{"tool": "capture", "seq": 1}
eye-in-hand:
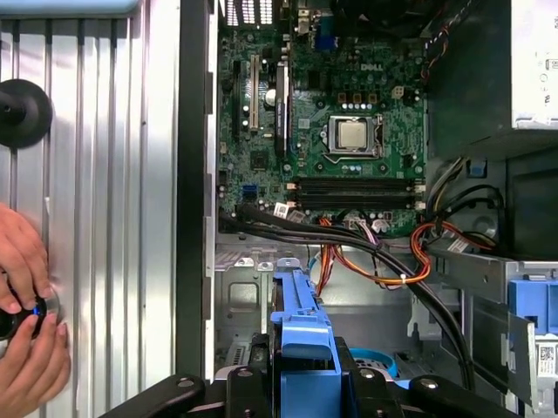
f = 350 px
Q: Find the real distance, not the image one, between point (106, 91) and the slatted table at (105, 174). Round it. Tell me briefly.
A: Best guess: 10 cm.
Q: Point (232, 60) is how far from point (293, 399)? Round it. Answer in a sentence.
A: That's roughly 38 cm.
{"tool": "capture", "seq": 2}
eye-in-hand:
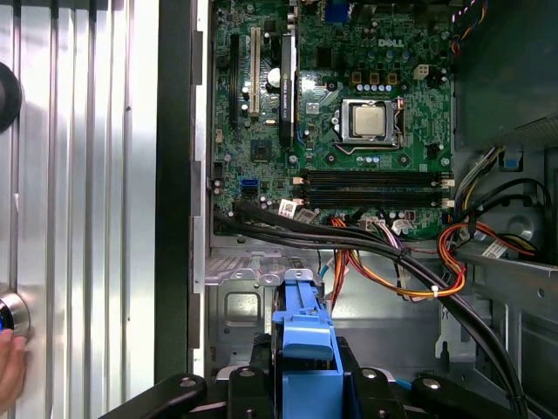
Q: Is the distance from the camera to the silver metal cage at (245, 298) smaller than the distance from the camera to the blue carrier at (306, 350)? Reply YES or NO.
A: NO
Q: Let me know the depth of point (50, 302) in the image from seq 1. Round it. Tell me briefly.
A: 41 cm, roughly.
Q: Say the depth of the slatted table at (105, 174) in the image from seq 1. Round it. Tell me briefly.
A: Estimated at 42 cm.
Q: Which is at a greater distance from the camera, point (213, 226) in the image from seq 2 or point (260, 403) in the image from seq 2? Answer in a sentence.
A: Point (213, 226) in the image from seq 2 is farther.
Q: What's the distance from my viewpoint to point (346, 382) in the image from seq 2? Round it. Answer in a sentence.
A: That's 12 cm.
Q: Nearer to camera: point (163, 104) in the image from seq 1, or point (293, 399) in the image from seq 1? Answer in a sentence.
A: Pretty sure it's point (293, 399) in the image from seq 1.
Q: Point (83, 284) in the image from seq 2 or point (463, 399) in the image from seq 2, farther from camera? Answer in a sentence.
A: Point (83, 284) in the image from seq 2 lies farther out.
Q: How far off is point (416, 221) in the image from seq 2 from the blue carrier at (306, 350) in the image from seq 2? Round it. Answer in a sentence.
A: The distance is about 27 cm.
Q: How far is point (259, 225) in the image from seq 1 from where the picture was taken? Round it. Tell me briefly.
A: About 35 cm.
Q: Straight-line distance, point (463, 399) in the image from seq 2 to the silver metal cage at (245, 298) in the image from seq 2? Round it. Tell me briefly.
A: Around 28 cm, point to point.
